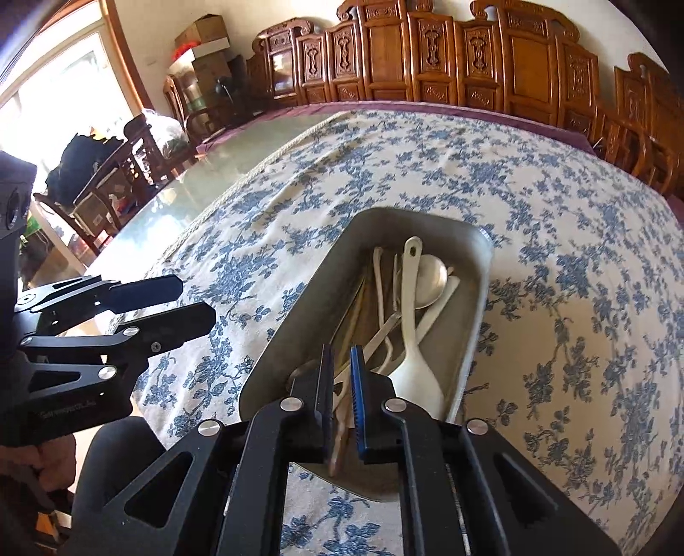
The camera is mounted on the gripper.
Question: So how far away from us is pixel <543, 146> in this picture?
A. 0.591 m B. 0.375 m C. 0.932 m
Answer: B

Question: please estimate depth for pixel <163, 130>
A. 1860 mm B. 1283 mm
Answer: B

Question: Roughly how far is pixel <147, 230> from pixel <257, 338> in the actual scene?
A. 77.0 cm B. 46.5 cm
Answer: B

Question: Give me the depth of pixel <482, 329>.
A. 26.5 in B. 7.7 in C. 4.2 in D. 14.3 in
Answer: B

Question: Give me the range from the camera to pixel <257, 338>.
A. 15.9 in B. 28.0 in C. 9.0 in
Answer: C

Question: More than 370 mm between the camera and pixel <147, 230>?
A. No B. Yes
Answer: B

